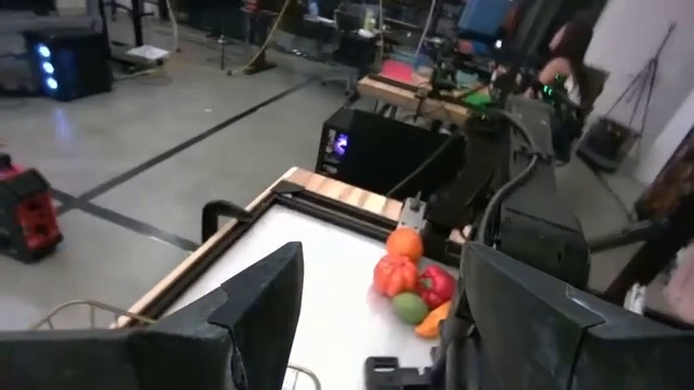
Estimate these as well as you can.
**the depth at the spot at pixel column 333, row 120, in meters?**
Close to 2.292 m.

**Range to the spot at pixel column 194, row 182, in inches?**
About 90.3 in from the camera.

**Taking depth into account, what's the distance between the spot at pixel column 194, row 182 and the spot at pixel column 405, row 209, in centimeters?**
Roughly 184.0 cm in a straight line.

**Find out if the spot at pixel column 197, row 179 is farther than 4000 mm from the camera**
No.

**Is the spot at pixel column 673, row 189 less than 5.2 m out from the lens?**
Yes.

